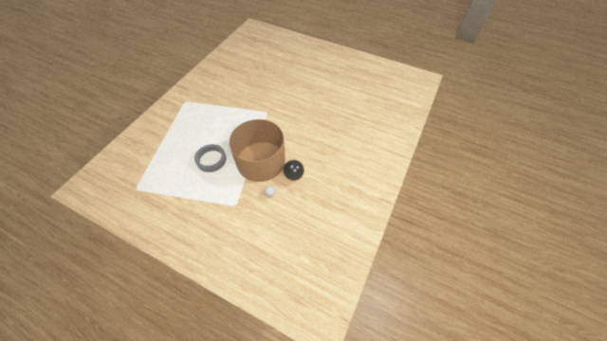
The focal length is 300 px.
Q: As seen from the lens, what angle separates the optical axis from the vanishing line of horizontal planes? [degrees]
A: 56 degrees
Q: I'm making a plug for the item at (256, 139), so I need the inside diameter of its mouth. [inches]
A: 6.4 inches
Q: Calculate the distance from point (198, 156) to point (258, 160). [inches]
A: 7.7 inches
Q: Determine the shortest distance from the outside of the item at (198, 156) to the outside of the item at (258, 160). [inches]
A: 1.4 inches
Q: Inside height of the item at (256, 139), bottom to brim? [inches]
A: 4.4 inches
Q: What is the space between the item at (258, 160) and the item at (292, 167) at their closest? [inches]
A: 0.4 inches
